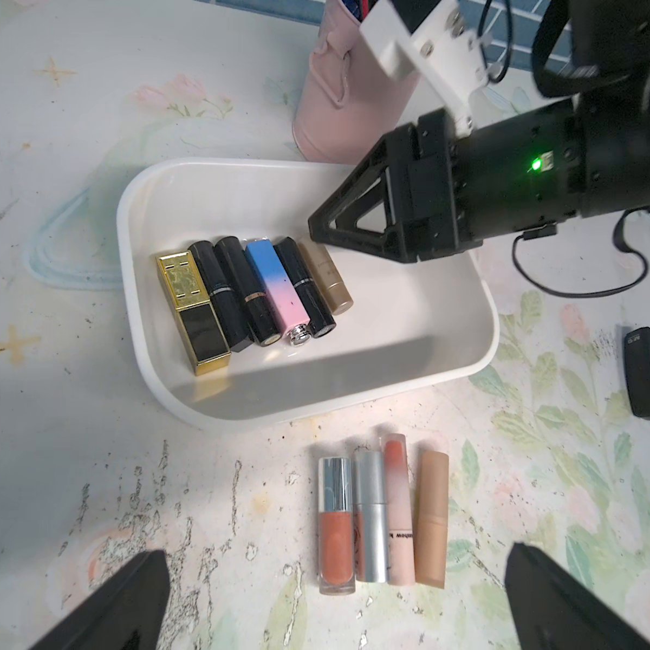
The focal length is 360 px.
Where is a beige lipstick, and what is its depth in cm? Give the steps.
Position in the image: (329, 275)
Opposite edges: (307, 238), (344, 311)
Apparent size = √((344 - 307)² + (311 - 238)²) = 82 px
Actual size ≈ 6.4 cm
Distance from the camera = focal length · actual size / apparent size = 360 · 6.4 / 82 = 28.1 cm
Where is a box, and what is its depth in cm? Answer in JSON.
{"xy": [222, 164], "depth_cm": 23.9}
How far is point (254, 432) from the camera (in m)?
0.25
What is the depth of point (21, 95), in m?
0.27
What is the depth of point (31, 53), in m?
0.29
